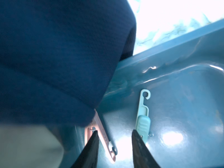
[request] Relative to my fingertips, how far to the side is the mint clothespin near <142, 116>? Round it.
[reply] Should be 4 centimeters right.
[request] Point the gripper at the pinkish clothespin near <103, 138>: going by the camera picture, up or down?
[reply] Direction: down.
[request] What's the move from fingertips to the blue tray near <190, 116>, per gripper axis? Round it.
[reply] Roughly 10 centimeters right, 0 centimeters up and 2 centimeters forward.
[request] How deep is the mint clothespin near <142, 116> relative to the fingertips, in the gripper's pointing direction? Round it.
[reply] 2 centimeters forward.
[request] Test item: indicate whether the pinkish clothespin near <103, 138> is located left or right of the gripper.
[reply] Left, judging by the image.
